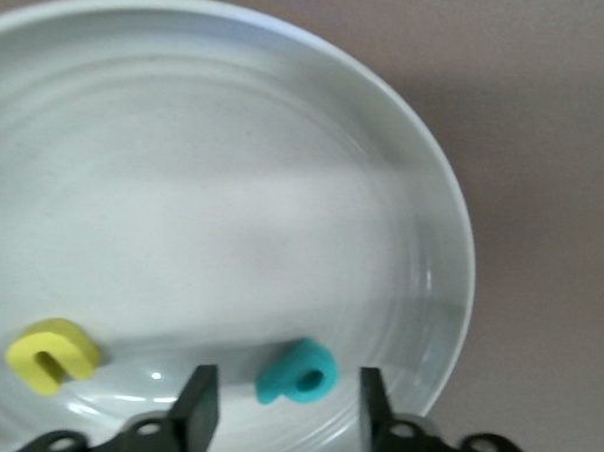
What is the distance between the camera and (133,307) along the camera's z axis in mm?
160

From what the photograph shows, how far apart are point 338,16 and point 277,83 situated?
0.032 metres

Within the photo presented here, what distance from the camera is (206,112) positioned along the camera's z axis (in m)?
0.137

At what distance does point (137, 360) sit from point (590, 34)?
20.5 centimetres

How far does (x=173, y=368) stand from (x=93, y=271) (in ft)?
0.161

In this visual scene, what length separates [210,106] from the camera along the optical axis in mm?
136

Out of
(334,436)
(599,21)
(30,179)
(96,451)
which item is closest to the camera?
(96,451)

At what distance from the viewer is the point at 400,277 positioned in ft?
0.557

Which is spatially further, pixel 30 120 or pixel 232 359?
pixel 232 359

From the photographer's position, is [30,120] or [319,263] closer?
[30,120]

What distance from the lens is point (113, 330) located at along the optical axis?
16.2cm

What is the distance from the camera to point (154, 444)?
11.1 cm

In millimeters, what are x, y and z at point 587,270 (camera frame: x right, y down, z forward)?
(131, 20, 200)

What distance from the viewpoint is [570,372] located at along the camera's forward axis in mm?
223

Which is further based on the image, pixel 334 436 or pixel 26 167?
pixel 334 436

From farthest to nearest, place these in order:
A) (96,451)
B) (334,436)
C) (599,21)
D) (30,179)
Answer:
(334,436) > (599,21) > (30,179) > (96,451)

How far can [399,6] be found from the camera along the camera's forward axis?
0.144 m

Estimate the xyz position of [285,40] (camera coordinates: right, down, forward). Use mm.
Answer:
(-4, -50, 122)

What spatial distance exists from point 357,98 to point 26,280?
121 mm

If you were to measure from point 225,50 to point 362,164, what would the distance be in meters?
0.055

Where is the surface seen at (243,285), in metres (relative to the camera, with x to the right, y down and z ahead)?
(-0.021, 0.022, 0.165)

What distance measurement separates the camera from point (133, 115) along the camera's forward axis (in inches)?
5.26

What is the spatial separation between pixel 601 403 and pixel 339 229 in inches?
7.63
